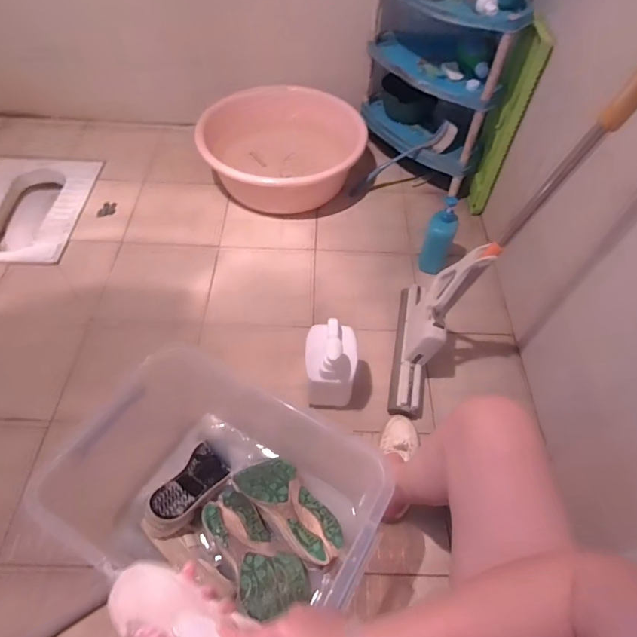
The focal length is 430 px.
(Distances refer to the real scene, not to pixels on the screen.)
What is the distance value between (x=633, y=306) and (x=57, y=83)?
1.955m

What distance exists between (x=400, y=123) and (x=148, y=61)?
3.017 ft

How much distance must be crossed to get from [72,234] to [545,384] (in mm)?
1410

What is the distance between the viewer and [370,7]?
1360mm

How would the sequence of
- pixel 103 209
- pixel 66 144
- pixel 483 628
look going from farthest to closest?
1. pixel 66 144
2. pixel 103 209
3. pixel 483 628

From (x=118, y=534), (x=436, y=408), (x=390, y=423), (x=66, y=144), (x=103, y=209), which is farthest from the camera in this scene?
(x=66, y=144)

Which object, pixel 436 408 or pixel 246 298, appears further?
pixel 246 298

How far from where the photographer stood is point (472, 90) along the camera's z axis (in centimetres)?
127.6

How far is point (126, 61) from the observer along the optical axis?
5.258ft

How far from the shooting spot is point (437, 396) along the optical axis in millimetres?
1075

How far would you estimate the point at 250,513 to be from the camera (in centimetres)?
77.0

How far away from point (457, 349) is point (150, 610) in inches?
36.59

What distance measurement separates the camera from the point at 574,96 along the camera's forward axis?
99.9 cm

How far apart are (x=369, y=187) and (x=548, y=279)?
71.6 centimetres

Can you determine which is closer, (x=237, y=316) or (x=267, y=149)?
(x=237, y=316)

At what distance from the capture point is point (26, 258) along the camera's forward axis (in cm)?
125.8

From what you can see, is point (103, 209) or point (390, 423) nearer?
point (390, 423)

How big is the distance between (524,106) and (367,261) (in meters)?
0.574

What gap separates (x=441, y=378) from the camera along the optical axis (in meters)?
1.097

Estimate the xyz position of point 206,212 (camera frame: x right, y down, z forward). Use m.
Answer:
(-0.373, -0.347, 1.471)

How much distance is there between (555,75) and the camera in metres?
1.072

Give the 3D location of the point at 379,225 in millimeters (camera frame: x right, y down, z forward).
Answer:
(203, -299, 1436)

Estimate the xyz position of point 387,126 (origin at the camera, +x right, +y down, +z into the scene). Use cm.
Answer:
(24.9, -68.4, 159.8)
